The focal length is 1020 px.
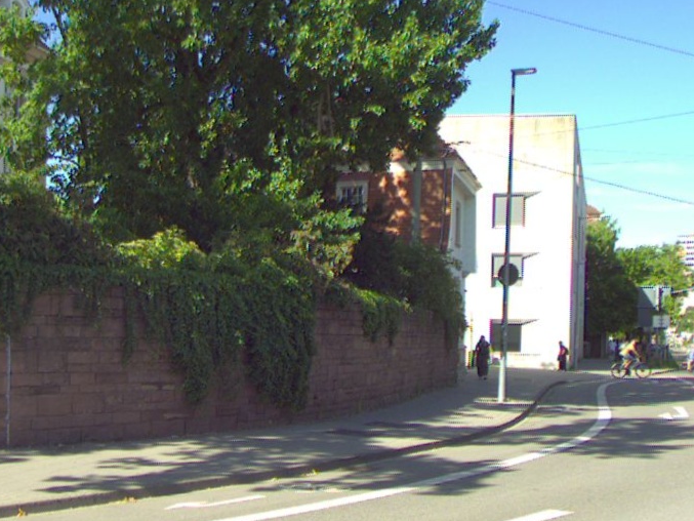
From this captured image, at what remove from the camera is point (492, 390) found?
104 ft

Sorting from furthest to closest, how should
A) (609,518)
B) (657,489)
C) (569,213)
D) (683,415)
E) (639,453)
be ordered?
(569,213), (683,415), (639,453), (657,489), (609,518)

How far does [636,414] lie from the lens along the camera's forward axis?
24.7 meters

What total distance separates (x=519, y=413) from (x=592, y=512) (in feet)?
44.3

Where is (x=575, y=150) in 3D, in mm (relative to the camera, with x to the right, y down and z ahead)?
(12775, -5593, 60222)

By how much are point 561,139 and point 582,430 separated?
136 feet

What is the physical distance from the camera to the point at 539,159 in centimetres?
6067

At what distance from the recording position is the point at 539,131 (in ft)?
199

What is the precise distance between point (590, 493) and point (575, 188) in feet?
163

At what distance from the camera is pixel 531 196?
6156cm

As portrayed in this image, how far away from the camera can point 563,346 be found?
196 feet

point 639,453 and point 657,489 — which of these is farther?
point 639,453

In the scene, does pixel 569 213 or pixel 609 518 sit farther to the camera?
pixel 569 213

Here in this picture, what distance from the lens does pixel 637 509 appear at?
1054 cm

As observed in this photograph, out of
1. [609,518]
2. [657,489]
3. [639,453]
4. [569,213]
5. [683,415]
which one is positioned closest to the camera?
[609,518]

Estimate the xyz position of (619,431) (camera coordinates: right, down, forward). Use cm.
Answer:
(527, 316, 2054)

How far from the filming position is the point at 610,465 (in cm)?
1462

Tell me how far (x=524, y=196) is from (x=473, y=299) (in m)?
6.25

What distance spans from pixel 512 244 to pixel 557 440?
42.8 meters

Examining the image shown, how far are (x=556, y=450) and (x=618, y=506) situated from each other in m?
5.85

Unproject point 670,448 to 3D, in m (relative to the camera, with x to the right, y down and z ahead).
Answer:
(5.14, 2.87, 17.08)

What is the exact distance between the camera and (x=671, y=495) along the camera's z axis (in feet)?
38.2
